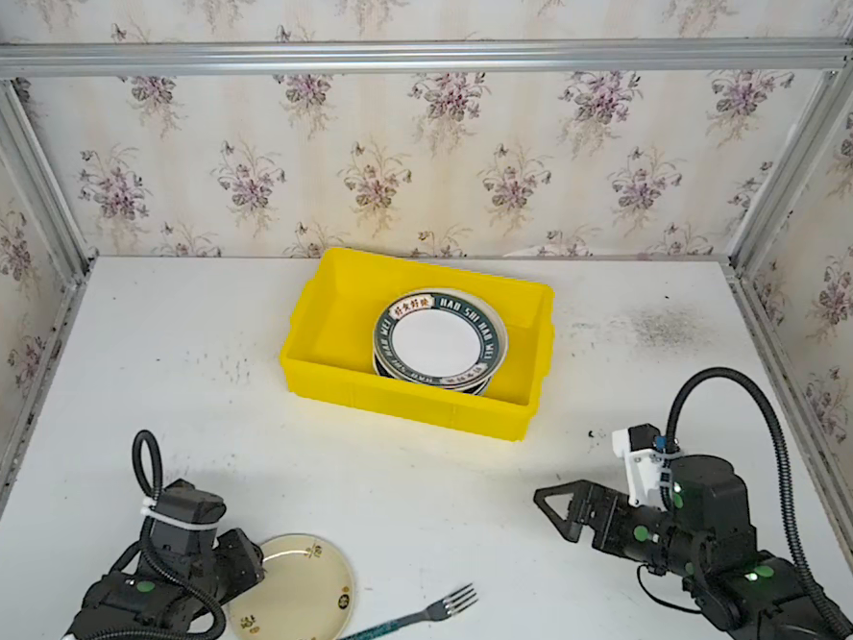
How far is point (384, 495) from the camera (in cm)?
96.0
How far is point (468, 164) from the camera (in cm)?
116.1
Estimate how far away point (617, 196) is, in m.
1.22
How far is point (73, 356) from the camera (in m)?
1.11
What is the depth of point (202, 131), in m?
1.13
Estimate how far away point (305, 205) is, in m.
1.21
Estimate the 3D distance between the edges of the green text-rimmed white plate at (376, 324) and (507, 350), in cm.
19.6
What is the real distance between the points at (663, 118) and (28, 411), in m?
1.09
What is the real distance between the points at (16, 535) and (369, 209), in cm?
72.4
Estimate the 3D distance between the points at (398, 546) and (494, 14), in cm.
73.9
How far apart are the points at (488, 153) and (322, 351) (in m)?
0.42
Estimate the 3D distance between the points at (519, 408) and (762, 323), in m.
0.56
